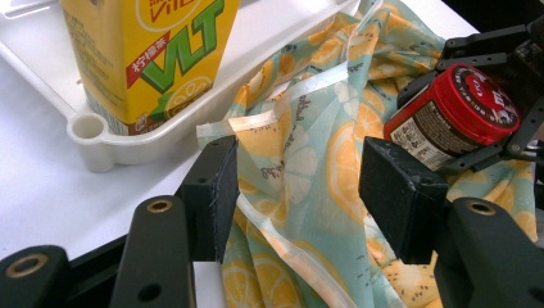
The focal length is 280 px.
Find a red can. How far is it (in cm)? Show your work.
Pixel: (459, 116)
Opposite edges: (423, 90), (474, 149)
Size in the image = √((474 − 423)² + (149 − 90)²) = 78 px
Actual size ≈ 5.4 cm
Depth = focal length × actual size / size in the image = 280 × 5.4 / 78 = 19.4 cm
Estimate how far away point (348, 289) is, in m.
0.097
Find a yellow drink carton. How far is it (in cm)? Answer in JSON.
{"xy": [150, 42], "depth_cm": 11.2}
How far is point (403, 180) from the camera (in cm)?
7.5
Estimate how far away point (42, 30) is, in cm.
17.9
